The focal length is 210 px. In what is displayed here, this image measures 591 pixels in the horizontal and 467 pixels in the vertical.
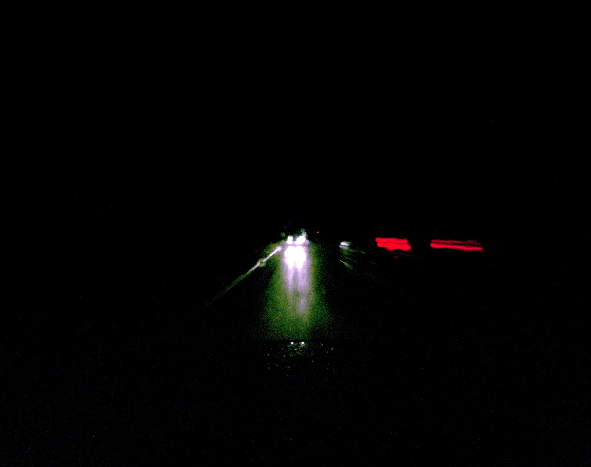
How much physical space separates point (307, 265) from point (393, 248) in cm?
616

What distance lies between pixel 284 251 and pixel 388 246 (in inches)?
646

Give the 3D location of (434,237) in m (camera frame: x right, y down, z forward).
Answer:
(2.68, 0.04, 4.04)

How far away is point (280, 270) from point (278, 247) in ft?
46.7

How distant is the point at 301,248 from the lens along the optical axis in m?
25.8

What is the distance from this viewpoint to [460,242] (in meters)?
4.06

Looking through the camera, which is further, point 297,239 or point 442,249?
point 297,239

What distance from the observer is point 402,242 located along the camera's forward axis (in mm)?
4852

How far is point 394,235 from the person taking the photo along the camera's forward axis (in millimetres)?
5246

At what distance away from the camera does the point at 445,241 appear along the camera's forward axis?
4.01 meters

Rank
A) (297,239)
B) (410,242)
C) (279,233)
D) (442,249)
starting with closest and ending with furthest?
(442,249), (410,242), (297,239), (279,233)

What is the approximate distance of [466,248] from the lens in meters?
4.06

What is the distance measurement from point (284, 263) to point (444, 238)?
9.28 metres

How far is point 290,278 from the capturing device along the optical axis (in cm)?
790

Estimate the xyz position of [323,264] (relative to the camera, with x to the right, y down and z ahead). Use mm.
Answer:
(1449, 1531, 11053)

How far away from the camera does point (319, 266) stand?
34.9 ft

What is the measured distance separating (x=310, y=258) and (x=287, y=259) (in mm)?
1655

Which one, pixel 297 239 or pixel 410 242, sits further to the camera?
pixel 297 239

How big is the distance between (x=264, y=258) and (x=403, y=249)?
395 inches

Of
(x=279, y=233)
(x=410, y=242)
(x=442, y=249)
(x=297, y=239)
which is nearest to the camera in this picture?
(x=442, y=249)

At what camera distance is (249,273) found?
8932 mm

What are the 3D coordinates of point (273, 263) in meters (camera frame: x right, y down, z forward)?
(-1.39, 1.63, 12.35)
